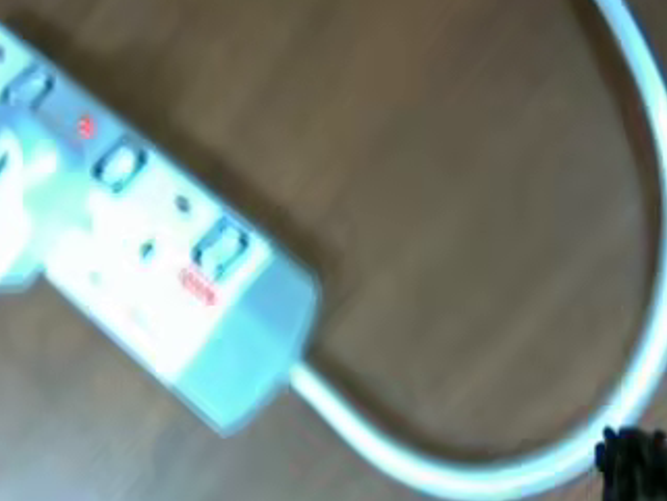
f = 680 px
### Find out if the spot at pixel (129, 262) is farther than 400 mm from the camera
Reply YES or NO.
NO

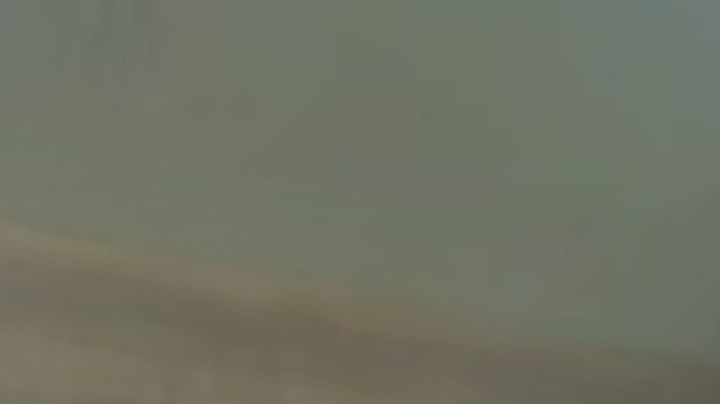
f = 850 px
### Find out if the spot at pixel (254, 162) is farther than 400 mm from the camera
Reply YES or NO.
YES

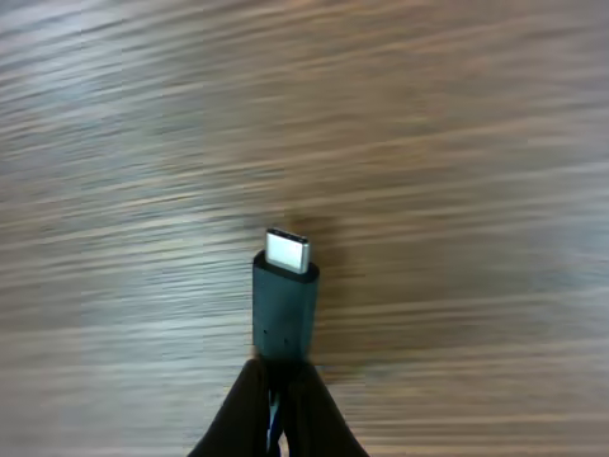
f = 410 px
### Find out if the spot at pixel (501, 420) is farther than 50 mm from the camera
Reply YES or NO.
YES

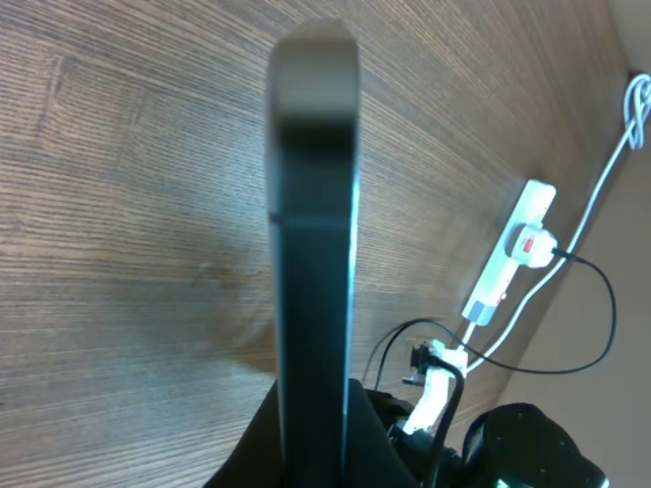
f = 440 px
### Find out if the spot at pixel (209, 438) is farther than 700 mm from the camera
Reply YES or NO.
NO

